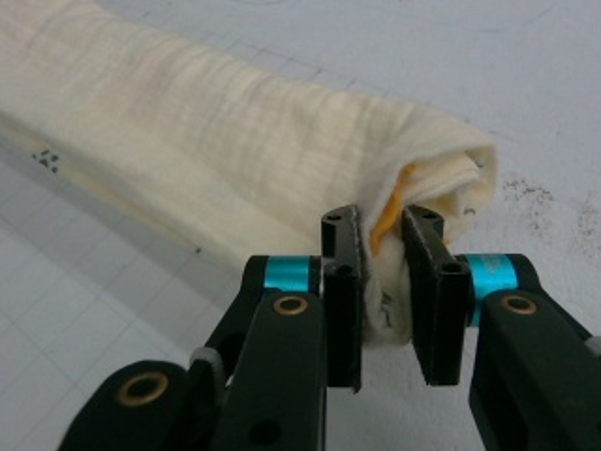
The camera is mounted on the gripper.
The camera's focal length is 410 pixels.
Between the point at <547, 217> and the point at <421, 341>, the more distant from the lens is the point at <547, 217>.
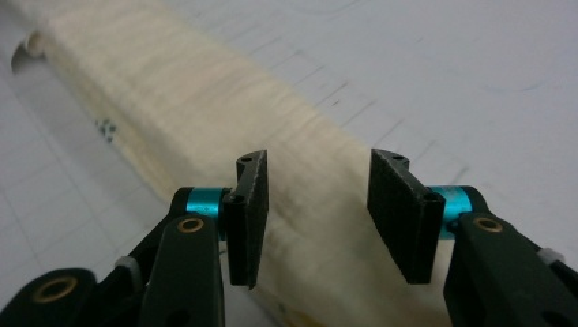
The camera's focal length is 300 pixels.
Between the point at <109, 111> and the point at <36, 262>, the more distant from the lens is the point at <109, 111>.
